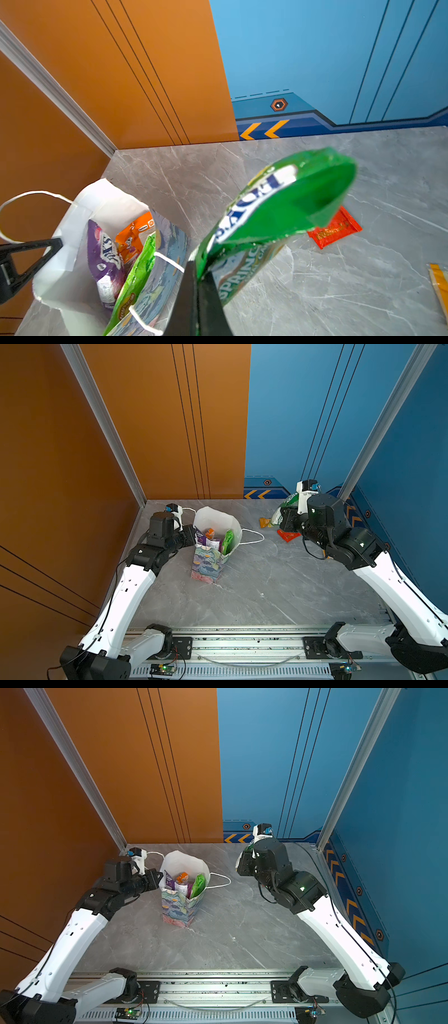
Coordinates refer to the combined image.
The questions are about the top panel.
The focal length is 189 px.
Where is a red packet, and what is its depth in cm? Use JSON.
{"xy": [334, 230], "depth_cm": 41.2}
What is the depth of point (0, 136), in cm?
56.3
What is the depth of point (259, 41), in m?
0.444
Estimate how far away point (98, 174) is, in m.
0.858
